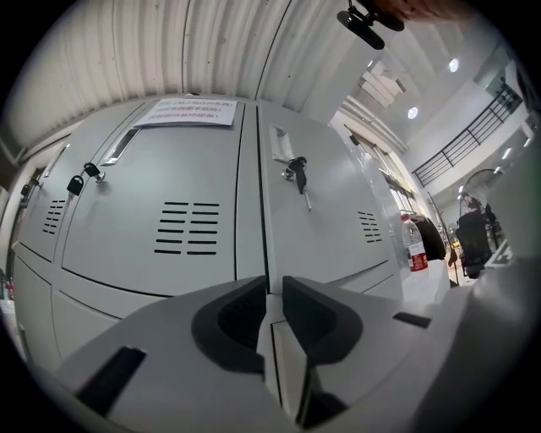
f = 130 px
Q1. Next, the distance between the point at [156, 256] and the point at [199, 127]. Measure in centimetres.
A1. 22.4 cm

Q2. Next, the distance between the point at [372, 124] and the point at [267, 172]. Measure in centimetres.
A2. 521.9 cm

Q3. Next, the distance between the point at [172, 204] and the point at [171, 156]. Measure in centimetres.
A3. 8.5 cm

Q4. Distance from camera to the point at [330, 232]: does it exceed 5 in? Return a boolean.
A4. True

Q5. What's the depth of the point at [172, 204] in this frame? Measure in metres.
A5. 0.124 m

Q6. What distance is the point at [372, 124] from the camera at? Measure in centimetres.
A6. 300.1 cm

